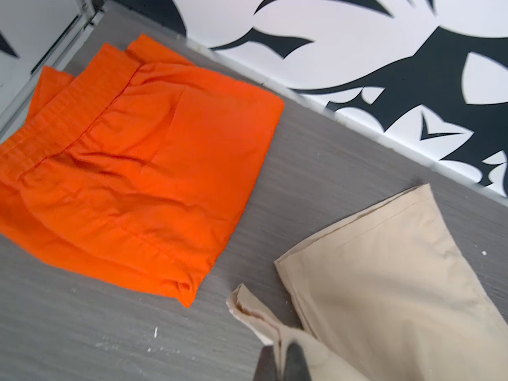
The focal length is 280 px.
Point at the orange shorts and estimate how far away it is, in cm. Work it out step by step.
Pixel: (117, 186)
Edge pixels: (69, 269), (168, 49)
Size in pixels = √((168 − 69)² + (269 − 49)²) = 241 px
Actual size ≈ 30.2 cm
Depth = focal length × actual size ÷ size in pixels = 280 × 30.2 ÷ 241 = 35.1 cm
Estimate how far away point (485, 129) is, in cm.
45.5
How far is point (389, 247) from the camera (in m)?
0.446
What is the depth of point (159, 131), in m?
0.368
